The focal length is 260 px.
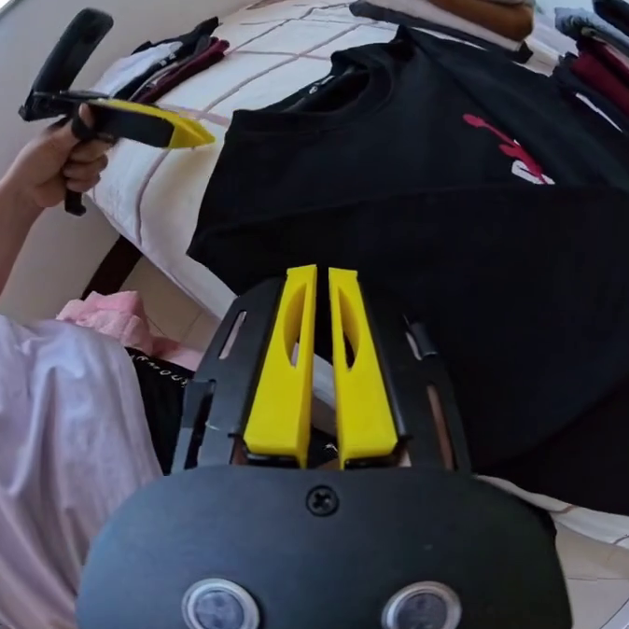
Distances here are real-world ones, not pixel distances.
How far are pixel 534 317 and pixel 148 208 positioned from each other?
38.8 cm

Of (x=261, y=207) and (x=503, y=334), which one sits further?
(x=261, y=207)

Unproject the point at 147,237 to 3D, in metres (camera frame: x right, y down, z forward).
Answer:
(-0.209, -0.094, 0.284)

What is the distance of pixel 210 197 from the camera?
0.690 feet

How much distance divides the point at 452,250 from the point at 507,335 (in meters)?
0.069

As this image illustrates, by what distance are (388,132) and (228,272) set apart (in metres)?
0.187

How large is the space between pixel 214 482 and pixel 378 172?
0.220m

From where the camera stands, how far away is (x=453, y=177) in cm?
17.8

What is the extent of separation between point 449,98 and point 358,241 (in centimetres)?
21.6

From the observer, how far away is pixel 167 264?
28.4 cm

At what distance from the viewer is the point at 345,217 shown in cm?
18.4

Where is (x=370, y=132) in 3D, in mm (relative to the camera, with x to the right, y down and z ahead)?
(49, -165, 202)

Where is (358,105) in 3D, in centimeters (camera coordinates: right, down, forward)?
(4.2, -20.9, 21.1)

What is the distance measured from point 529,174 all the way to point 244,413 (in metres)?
0.281

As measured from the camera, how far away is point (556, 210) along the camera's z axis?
0.453 feet

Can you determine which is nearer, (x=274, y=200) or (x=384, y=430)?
(x=384, y=430)

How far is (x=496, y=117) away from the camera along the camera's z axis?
18.6 centimetres

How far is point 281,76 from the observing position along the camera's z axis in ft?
0.879

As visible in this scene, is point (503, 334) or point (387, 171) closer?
point (503, 334)

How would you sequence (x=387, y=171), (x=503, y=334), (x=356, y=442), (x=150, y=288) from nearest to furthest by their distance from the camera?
(x=356, y=442) → (x=503, y=334) → (x=387, y=171) → (x=150, y=288)

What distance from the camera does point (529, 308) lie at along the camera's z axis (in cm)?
14.1

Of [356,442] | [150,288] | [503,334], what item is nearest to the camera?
[356,442]

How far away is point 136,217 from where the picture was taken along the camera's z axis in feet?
0.917
